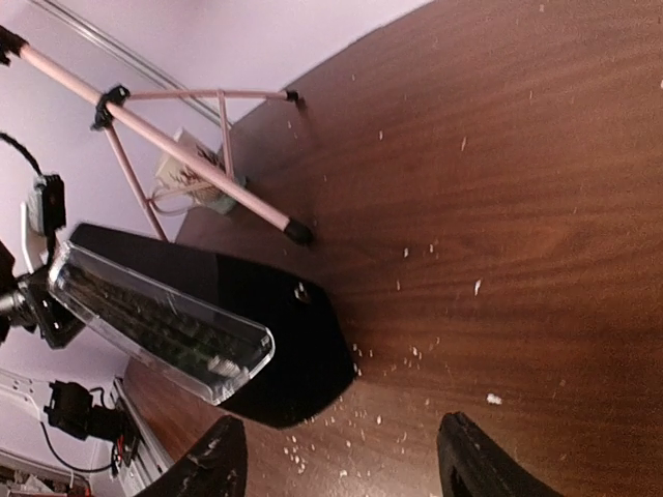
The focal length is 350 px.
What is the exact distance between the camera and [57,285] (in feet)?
0.524

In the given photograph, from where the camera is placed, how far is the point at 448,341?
0.653ft

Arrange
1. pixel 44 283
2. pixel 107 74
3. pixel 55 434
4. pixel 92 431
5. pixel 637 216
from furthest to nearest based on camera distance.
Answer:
pixel 107 74
pixel 55 434
pixel 92 431
pixel 44 283
pixel 637 216

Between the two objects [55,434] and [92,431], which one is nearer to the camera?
[92,431]

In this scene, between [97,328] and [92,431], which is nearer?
[97,328]

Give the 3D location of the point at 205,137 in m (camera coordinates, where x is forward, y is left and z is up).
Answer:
(0.885, 0.356, 0.297)

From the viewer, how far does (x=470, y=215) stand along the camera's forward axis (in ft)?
0.751

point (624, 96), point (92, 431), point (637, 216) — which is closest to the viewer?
point (637, 216)

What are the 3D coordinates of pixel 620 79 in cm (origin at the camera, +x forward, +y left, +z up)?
(17.5, -20.4, 12.0)

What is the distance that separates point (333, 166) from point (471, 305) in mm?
245

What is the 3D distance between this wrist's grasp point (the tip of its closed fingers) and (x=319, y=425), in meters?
0.163

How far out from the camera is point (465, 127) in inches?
10.58

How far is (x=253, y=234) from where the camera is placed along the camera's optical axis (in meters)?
0.454

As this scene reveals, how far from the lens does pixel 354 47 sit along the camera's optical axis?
0.539 m

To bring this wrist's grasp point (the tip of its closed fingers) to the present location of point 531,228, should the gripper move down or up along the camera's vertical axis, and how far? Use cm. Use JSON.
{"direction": "up", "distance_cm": 6.5}

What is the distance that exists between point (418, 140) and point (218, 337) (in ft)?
0.771

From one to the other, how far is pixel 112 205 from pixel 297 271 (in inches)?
24.49

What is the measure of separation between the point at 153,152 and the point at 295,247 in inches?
25.03

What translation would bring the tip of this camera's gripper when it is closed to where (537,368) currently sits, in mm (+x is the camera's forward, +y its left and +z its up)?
(61, -102, -8)

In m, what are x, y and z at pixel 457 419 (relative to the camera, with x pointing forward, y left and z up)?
(0.084, -0.033, -0.047)

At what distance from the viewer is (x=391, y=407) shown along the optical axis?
20.4 centimetres

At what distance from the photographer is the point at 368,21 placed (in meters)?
0.511

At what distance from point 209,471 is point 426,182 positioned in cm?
25.2

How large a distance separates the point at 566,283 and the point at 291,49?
25.55 inches

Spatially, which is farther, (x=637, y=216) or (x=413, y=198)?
(x=413, y=198)

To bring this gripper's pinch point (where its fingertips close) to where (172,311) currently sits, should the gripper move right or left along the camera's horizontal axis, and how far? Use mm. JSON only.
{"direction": "left", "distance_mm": 95}

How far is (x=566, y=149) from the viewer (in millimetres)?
192
